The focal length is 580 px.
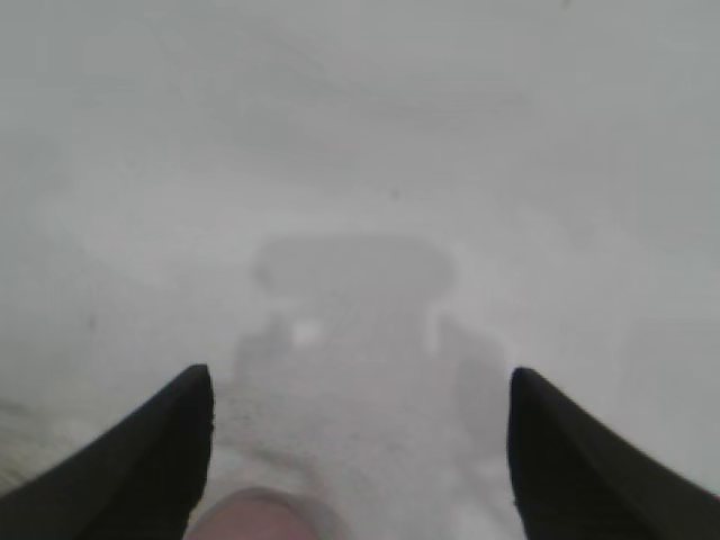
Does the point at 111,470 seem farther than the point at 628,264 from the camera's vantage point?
No

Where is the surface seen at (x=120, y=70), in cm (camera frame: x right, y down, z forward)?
(-10.3, -7.9, 24.7)

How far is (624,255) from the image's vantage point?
240 millimetres

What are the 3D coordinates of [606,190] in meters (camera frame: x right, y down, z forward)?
(0.102, -0.028, 0.244)

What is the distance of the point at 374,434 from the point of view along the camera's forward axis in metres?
0.231

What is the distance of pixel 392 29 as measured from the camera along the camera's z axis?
0.248 meters

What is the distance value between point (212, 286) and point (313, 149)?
0.071 metres

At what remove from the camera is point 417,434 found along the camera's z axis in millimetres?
230

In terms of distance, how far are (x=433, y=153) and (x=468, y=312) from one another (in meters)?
0.068

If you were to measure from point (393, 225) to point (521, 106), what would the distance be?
0.248 ft

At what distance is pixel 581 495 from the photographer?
0.088 meters

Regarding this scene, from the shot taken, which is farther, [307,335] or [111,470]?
[307,335]

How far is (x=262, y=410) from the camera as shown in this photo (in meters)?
0.232

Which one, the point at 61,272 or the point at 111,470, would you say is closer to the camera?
the point at 111,470

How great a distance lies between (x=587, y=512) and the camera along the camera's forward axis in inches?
3.39

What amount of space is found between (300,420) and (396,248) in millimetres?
80

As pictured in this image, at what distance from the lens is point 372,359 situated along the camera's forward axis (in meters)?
0.234

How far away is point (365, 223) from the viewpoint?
0.786 feet

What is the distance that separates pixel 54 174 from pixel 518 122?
0.643ft

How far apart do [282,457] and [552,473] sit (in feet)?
0.502

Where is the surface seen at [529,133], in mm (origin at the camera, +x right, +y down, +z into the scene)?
(70, -53, 246)
